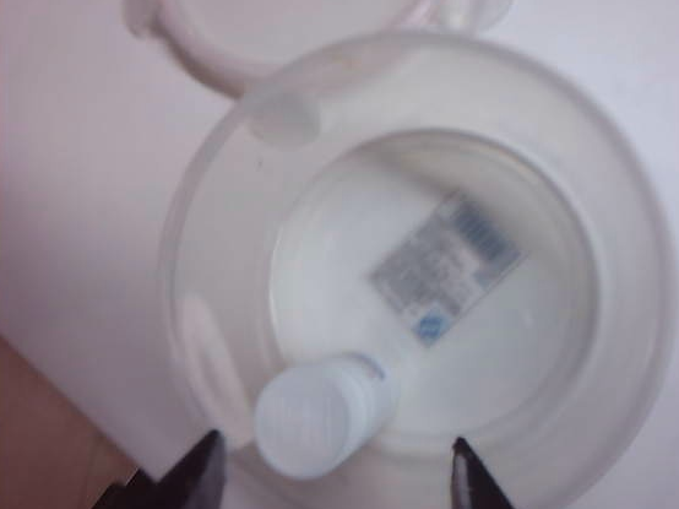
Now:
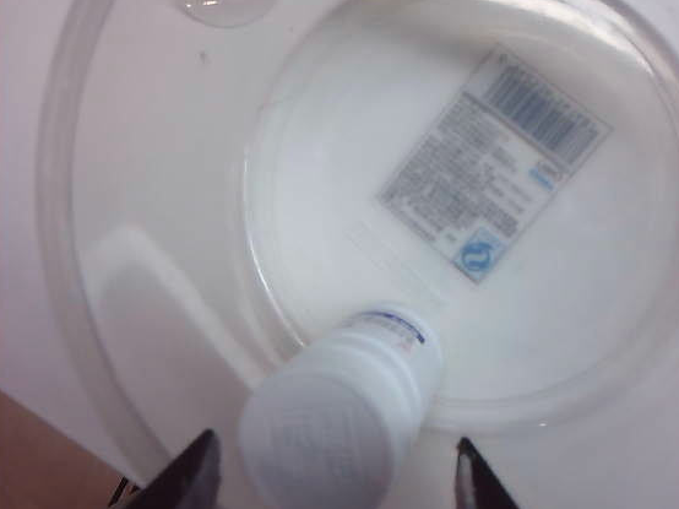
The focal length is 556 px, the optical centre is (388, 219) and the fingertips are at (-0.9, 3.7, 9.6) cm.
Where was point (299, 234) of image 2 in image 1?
[307, 295]
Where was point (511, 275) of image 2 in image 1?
[453, 343]
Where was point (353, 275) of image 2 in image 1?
[341, 329]
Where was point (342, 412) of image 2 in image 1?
[324, 401]
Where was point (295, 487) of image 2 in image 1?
[286, 445]
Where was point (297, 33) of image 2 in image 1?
[327, 160]
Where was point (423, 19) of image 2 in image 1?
[412, 163]
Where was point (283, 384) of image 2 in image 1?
[288, 380]
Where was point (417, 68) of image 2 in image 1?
[405, 193]
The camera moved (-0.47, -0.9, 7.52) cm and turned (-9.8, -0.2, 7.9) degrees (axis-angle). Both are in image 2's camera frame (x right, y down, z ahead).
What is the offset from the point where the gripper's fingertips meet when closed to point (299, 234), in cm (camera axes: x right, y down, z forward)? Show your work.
In image 1: (307, 295)
Lens distortion: small
Without the rotation = (307, 295) rotated by (9.8, 0.2, -7.9) degrees = (314, 210)
Shift in y = 210 − 234 = -24 px
Pixels from centre = 210 − 219 = -9 px
Depth = (focal length × move down − pixels from centre × move ahead) / shift = (556 × (-0.9) − (-9) × 7.52) / (-24) = (-500.4 − (-67.68)) / (-24) = -432.72 / (-24) = 18.0 cm
Right of the camera = (x − centre x) × depth / focal length = (299 − 388) × 18.0 / 556 = -2.9 cm
Down from the camera = (y − centre y) × depth / focal length = (234 − 219) × 18.0 / 556 = 0.5 cm
Offset = (right, down, depth) − fingertips = (-2.9, 0.5, 18.0) − (-0.9, 3.7, 9.6) = (-2.0, -3.2, 8.4) cm
Between the fingers? no
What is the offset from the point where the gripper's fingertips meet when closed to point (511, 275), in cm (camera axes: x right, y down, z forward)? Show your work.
In image 1: (453, 343)
Lens distortion: small
Without the rotation = (453, 343) rotated by (9.8, 0.2, -7.9) degrees = (463, 236)
Shift in x = 463 − 511 = -48 px
Pixels from centre = 463 − 388 = 75 px
Depth = (focal length × move right − pixels from centre × move ahead) / shift = (556 × (-0.47) − 75 × 7.52) / (-48) = (-261.32 − 564) / (-48) = -825.32 / (-48) = 17.2 cm
Right of the camera = (x − centre x) × depth / focal length = (511 − 388) × 17.2 / 556 = 3.8 cm
Down from the camera = (y − centre y) × depth / focal length = (275 − 219) × 17.2 / 556 = 1.7 cm
Offset = (right, down, depth) − fingertips = (3.8, 1.7, 17.2) − (-0.9, 3.7, 9.6) = (4.7, -2.0, 7.6) cm
Between the fingers? no
